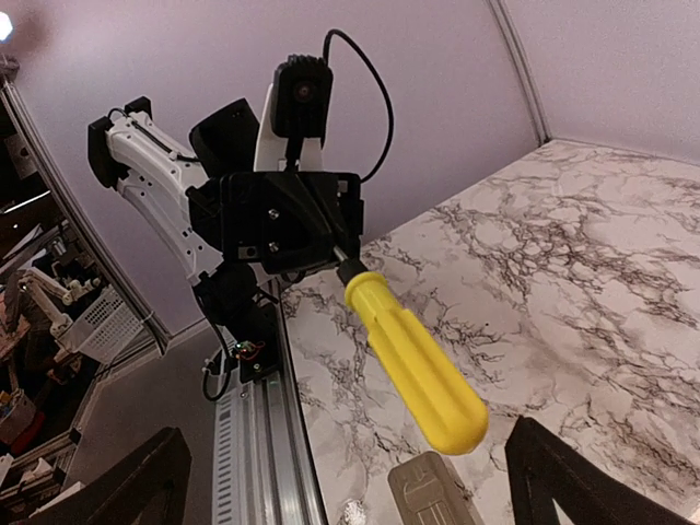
[INFO] the surface at (462, 252) range from camera: 55.5 cm
[INFO] distance from camera to the surface at (415, 60): 71.1 cm
[INFO] the surface at (203, 77)/the surface at (482, 249) closer to camera: The surface at (482, 249)
[INFO] 3D distance between the surface at (482, 249) and the surface at (644, 300): 25.8 cm
[INFO] true distance the surface at (462, 252) to the surface at (203, 77): 56.5 cm
[INFO] the surface at (295, 181) z distance from camera: 22.8 cm
[INFO] the surface at (502, 31) or the surface at (644, 300) farther away: The surface at (502, 31)
